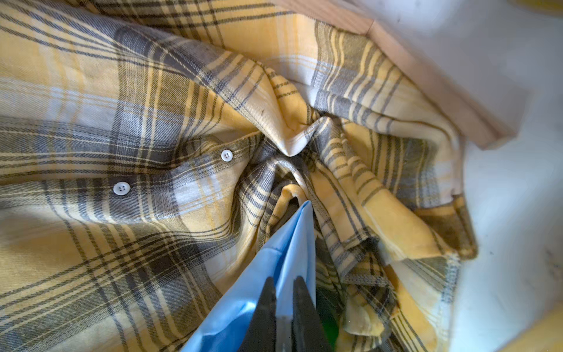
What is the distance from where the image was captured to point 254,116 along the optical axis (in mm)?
192

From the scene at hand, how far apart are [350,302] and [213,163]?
19.4 cm

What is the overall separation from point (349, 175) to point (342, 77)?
88 millimetres

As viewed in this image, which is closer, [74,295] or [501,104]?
[501,104]

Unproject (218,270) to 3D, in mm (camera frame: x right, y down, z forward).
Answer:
(-84, 119, 260)

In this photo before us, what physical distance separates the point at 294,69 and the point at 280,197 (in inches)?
5.35

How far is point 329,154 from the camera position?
211mm

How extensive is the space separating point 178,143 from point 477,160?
0.266m

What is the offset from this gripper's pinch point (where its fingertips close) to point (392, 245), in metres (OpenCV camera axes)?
(0.084, 0.000, 0.055)

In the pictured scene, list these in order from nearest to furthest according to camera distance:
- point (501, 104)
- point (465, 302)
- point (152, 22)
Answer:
1. point (501, 104)
2. point (465, 302)
3. point (152, 22)

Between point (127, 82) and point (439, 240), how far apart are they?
0.264m

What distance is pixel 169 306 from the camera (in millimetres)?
211

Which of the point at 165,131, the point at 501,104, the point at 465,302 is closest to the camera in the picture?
the point at 501,104

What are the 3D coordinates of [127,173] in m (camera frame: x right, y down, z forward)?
(-0.166, -0.001, 0.212)

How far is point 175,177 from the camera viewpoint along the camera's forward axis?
218 mm

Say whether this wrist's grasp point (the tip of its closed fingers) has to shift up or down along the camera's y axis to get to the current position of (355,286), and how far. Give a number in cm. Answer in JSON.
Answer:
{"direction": "down", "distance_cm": 5.0}

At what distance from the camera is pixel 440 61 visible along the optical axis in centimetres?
14.6

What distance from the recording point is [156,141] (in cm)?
20.8

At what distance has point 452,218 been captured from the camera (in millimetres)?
132

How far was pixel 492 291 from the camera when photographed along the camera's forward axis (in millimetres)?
127

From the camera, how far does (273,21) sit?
193mm

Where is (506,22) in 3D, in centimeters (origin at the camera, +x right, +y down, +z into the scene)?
(13.3, -8.4, 11.6)

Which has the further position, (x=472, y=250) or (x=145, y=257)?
(x=145, y=257)

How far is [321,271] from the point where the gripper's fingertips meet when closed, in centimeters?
12.5

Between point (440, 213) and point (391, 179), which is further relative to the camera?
point (391, 179)

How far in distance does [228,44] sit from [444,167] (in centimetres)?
20.8

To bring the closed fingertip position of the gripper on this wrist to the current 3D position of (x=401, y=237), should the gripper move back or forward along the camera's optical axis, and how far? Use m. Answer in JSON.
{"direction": "forward", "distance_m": 0.044}
